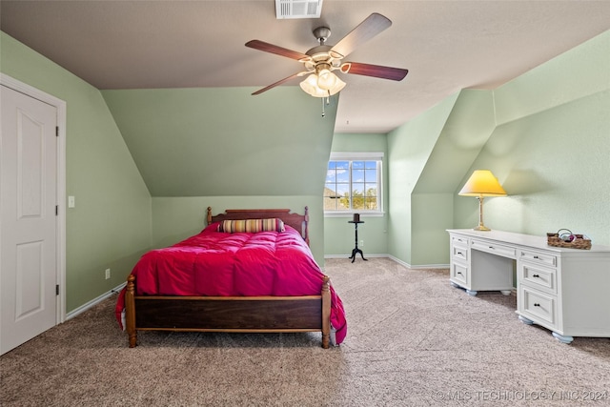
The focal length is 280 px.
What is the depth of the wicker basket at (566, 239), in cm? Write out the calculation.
Edges: (546, 236), (591, 240)
Physical span ≈ 36.7 cm
Span in pixels = sqrt((591 - 546)^2 + (240 - 236)^2) = 45 px
Distance = focal length * physical span / span in pixels = 280 * 36.7 / 45 = 228.4 cm
